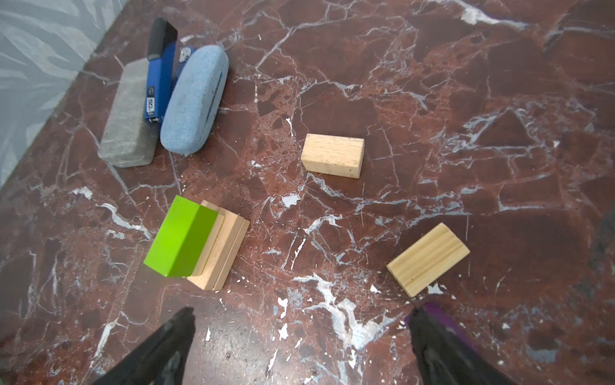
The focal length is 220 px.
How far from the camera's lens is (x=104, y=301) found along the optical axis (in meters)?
0.273

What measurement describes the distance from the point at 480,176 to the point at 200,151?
329mm

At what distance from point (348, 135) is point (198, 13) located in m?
0.382

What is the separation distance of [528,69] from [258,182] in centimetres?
30.7

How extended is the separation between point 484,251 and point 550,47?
21.4 centimetres

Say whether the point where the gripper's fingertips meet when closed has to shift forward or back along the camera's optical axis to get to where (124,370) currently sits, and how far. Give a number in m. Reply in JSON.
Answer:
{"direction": "back", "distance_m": 0.032}

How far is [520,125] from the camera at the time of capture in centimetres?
20.8

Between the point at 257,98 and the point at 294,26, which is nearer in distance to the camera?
the point at 257,98

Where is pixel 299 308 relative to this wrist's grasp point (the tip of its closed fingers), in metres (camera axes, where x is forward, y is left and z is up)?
(0.118, -0.001, -0.055)

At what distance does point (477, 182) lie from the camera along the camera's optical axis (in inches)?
8.03

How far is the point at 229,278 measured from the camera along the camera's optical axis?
0.787 feet

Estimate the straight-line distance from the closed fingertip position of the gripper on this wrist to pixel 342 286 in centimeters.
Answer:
12.6

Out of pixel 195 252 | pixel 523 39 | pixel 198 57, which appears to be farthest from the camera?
pixel 198 57

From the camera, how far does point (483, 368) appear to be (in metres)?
0.061

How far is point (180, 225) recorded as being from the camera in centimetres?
18.8

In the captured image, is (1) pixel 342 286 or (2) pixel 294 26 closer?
(1) pixel 342 286

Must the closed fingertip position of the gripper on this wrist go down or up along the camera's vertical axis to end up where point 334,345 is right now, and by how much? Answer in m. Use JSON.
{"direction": "down", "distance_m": 0.077}

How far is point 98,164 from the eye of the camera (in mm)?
354

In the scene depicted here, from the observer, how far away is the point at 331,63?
11.35 inches

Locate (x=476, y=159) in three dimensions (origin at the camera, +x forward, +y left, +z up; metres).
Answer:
(0.210, -0.172, 0.031)

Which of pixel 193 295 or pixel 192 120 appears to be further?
pixel 192 120

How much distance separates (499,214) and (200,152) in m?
0.341

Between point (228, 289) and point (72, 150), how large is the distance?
393 millimetres

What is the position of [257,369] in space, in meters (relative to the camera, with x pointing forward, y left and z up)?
(0.206, 0.040, -0.156)

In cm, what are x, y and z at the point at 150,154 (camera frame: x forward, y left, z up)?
(31.7, 21.7, 5.5)

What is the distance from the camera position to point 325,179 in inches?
9.61

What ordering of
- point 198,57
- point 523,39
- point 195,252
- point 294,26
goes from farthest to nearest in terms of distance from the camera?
point 294,26, point 198,57, point 523,39, point 195,252
